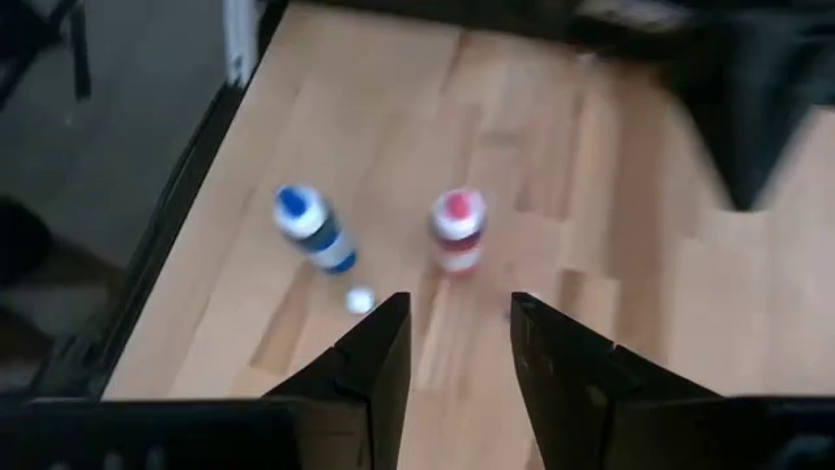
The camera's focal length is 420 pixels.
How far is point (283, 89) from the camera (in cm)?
39.9
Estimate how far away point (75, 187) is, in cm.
131.1
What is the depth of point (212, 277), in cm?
34.0
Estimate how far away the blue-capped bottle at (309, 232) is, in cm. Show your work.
Real span ~ 3.1 cm
Edges: (297, 245), (332, 210)
Span in the image = sqrt((332 - 297)**2 + (245 - 210)**2) = 49 px
Distance = focal length * real span / span in the image = 420 * 3.1 / 49 = 26.6 cm
